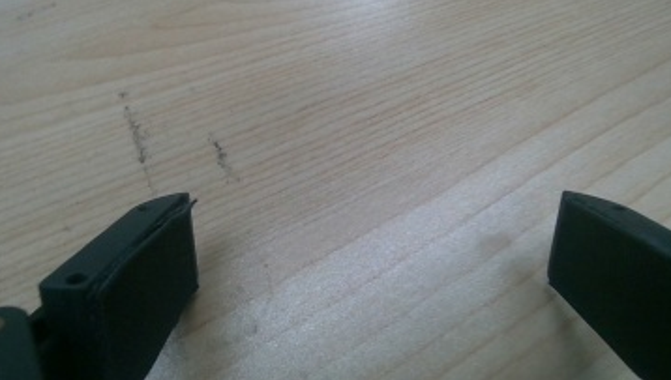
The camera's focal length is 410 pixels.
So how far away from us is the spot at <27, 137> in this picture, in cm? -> That's 11.9 cm.
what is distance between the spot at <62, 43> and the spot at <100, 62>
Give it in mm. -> 18 mm or so.
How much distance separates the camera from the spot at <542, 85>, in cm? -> About 13.2 cm.
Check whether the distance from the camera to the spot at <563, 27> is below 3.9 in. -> No
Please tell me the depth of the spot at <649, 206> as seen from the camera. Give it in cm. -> Somewhere near 11.2 cm.
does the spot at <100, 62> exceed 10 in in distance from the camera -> No
